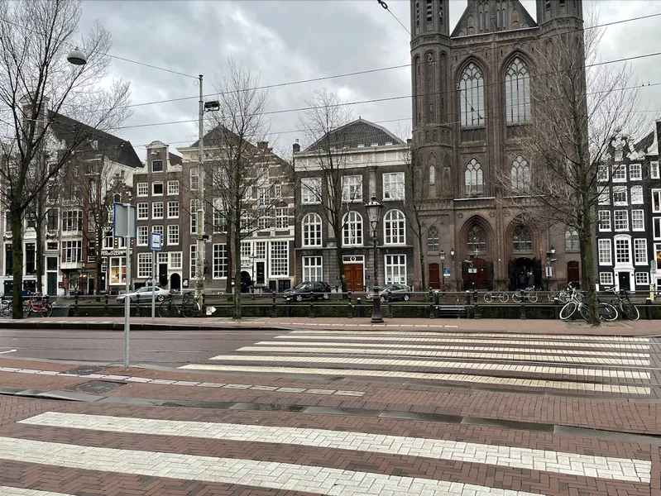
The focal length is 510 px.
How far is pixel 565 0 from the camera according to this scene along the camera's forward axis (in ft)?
146

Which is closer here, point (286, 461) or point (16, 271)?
point (286, 461)

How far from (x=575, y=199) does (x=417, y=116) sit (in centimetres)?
2890

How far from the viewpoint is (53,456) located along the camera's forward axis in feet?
17.5

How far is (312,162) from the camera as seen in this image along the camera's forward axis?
4797cm

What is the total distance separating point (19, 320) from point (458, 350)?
20115mm

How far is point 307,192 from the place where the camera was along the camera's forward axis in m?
49.3

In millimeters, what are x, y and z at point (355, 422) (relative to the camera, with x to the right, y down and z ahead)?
(314, 2214, 6402)

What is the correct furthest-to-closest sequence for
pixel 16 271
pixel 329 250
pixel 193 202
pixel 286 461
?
pixel 329 250
pixel 193 202
pixel 16 271
pixel 286 461

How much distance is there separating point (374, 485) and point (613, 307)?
18324mm

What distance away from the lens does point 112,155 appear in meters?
50.8

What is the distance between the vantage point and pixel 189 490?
14.4 feet

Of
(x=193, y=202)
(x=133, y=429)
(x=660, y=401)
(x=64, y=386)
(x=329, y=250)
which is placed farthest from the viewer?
(x=329, y=250)

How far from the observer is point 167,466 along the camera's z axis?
4.97m

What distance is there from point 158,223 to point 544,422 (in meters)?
49.9

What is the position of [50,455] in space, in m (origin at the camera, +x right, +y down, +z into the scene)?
(-2.99, 2.21, 5.40)

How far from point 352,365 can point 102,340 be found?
9662 millimetres

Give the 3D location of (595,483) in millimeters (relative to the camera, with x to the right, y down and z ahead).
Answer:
(2328, 2070, 4449)

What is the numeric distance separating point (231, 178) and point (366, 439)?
18.0m

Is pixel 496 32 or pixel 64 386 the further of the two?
pixel 496 32

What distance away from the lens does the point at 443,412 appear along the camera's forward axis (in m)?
6.86

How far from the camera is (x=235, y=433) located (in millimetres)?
6055

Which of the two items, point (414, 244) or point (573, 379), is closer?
point (573, 379)
